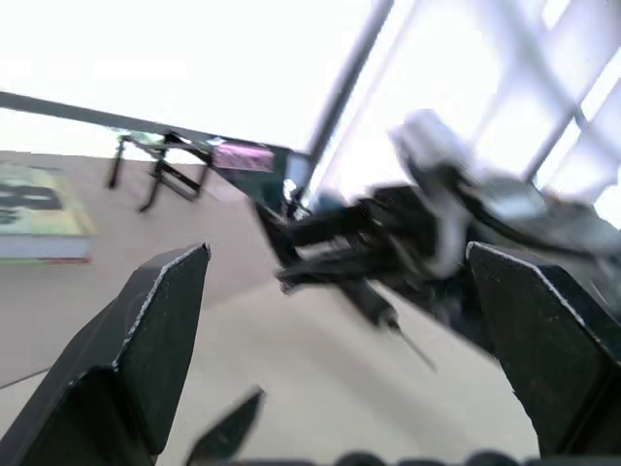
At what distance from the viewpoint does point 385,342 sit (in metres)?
0.490

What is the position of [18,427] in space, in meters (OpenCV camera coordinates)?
(-0.041, 0.028, 0.053)

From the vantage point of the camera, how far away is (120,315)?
65 millimetres

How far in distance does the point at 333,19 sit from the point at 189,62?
0.571m

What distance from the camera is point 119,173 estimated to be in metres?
0.583

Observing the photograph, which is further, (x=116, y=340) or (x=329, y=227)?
(x=329, y=227)

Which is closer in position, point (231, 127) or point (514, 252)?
point (514, 252)

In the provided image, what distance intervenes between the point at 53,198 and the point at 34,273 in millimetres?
100

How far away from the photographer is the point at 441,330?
584mm

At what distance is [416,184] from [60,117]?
2.405ft

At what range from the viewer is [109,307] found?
2.74 inches

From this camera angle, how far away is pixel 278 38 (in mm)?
1060

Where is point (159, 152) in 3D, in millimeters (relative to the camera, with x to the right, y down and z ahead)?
(-209, -107, 529)

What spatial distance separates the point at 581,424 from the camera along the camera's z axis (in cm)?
6.2

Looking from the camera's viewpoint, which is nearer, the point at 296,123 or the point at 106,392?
the point at 106,392

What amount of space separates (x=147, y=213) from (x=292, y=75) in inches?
31.89

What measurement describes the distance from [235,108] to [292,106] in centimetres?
25.8

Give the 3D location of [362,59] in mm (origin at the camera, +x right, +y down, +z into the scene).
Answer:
(193, -626, 1397)

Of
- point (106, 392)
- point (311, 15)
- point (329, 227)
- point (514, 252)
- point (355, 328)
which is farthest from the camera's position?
point (311, 15)

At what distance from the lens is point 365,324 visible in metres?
0.509

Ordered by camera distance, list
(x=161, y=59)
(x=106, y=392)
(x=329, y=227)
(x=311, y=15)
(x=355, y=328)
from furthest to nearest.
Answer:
1. (x=311, y=15)
2. (x=161, y=59)
3. (x=355, y=328)
4. (x=329, y=227)
5. (x=106, y=392)

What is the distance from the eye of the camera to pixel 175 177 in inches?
26.17

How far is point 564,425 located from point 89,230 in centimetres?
41.6
